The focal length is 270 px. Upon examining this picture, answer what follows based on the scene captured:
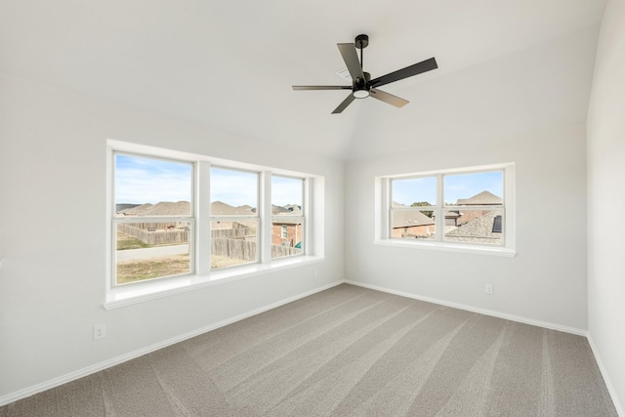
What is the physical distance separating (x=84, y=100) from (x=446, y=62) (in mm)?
3538

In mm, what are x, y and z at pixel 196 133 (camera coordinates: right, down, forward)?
(-1317, -856, 3090)

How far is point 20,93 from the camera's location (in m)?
2.06

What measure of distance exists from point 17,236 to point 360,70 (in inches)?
115

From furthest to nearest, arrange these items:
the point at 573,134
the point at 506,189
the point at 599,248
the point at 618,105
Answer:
the point at 506,189 → the point at 573,134 → the point at 599,248 → the point at 618,105

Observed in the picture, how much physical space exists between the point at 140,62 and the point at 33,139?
101 cm

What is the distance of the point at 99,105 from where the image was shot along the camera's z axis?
2.42 meters

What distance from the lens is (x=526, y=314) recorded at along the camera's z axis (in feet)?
11.2

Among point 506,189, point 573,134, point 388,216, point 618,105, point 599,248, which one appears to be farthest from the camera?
point 388,216

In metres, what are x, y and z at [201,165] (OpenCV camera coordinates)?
(-1.40, -0.54, 3.44)

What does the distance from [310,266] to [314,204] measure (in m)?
1.15

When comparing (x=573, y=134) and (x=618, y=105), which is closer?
(x=618, y=105)

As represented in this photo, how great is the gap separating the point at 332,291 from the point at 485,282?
7.54 feet

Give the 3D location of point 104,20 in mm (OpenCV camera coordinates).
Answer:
(-1507, -1362, 1972)

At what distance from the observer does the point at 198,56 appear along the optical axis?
8.04 feet

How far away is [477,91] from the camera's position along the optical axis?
3.19m

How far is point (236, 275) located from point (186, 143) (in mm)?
1716

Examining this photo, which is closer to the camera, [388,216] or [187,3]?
[187,3]

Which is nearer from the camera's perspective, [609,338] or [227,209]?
[609,338]

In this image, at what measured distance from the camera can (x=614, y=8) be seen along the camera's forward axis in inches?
76.7

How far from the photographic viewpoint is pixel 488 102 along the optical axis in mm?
3248

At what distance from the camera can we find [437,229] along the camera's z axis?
448cm

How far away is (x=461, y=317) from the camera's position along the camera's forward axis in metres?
3.57
